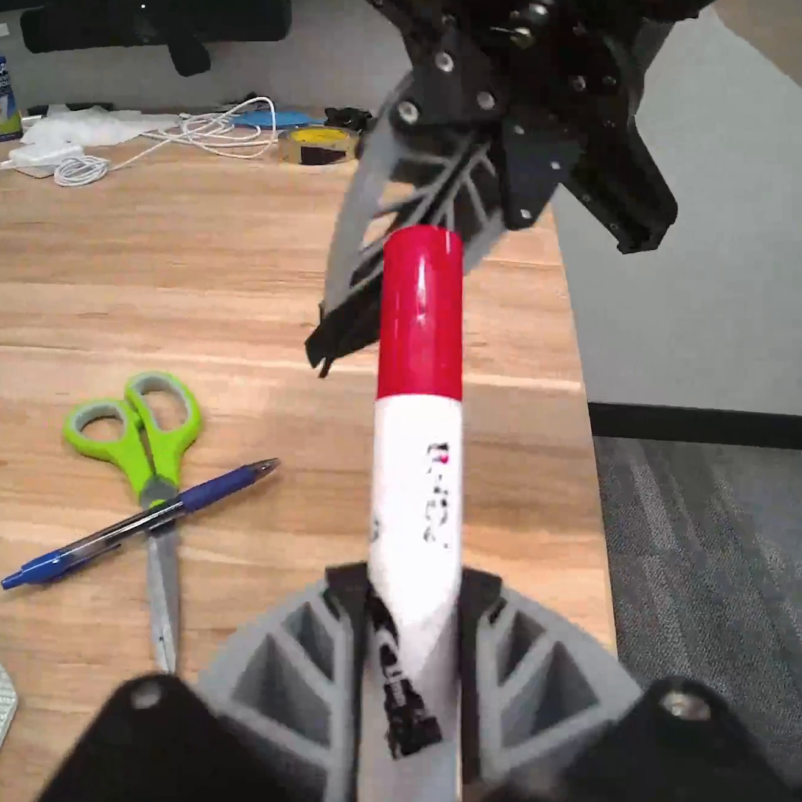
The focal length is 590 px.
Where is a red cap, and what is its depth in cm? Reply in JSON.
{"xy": [424, 256], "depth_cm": 12.0}
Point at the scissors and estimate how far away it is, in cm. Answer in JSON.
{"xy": [148, 453], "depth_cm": 32.7}
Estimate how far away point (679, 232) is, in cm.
116.8
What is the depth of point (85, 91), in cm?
104.9
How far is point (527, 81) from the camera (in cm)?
16.3
